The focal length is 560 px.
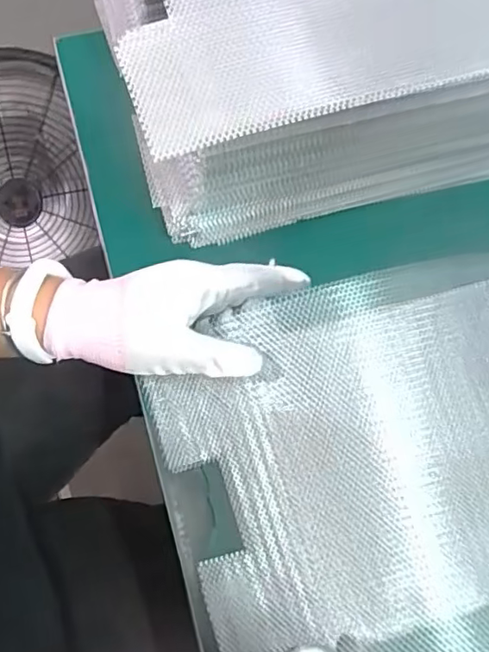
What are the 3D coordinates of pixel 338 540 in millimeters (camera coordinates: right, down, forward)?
(70, 178, 475)

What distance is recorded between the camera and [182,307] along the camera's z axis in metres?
0.35

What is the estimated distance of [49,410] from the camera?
51.4 cm

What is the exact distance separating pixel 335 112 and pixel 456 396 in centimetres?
26.2

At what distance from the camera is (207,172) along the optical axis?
415mm

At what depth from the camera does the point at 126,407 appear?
55.4cm

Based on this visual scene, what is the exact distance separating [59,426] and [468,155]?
1.455ft

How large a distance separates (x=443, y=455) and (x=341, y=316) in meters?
0.14

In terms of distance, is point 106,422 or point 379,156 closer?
point 379,156

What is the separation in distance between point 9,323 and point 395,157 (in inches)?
13.43

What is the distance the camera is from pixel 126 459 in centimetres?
105.0

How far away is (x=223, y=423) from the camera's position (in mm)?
465

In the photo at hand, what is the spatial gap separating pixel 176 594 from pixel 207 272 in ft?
1.06

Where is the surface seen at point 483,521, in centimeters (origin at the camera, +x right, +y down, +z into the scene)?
(18.2, 16.2, 49.8)

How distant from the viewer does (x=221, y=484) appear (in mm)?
458

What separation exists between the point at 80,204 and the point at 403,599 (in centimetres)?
77.2

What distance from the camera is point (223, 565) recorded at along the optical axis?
0.44 meters

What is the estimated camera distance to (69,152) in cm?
92.7

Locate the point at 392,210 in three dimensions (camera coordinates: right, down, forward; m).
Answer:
(0.122, -0.099, 0.558)
